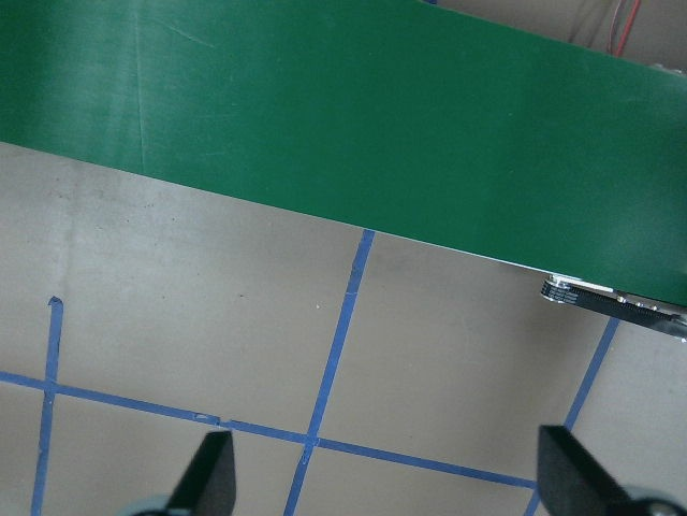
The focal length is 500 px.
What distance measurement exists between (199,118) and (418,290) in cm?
22.9

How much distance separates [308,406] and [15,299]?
0.903 feet

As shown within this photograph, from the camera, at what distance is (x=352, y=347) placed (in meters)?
0.452

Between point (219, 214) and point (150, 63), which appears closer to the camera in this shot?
point (150, 63)

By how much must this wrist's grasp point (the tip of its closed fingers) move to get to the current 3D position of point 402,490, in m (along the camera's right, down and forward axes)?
(0.044, 0.174, 0.337)

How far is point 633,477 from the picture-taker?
0.499m

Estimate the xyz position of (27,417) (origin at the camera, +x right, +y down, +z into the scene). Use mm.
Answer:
(-299, 150, 466)

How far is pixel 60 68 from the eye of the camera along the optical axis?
0.314 m

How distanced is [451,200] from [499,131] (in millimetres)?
54

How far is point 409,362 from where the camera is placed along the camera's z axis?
0.458 m

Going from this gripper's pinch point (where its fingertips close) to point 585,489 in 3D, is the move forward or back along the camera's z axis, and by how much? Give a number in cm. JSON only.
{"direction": "back", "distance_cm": 4.6}

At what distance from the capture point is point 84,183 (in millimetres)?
406

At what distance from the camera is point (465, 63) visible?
31.8cm

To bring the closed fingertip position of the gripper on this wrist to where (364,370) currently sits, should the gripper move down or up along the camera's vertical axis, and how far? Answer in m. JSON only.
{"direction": "down", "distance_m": 0.045}

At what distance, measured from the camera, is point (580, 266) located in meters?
0.357

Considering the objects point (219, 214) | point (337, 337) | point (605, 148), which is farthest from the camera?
point (337, 337)

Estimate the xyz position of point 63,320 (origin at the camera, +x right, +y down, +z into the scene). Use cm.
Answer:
(-24.8, 5.5, 43.9)

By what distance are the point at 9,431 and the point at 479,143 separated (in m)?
0.493

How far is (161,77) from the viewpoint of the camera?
31.8 cm

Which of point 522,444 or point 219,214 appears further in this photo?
point 522,444

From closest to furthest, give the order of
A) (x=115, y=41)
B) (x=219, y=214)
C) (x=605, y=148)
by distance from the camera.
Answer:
(x=115, y=41) < (x=605, y=148) < (x=219, y=214)

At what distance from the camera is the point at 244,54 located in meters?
0.315

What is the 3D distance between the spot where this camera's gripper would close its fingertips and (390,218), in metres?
0.203

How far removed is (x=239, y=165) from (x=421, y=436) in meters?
0.311

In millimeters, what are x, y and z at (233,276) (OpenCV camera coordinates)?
(-97, 16, 431)

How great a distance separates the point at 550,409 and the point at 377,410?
16.5cm

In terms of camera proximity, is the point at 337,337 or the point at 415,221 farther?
the point at 337,337
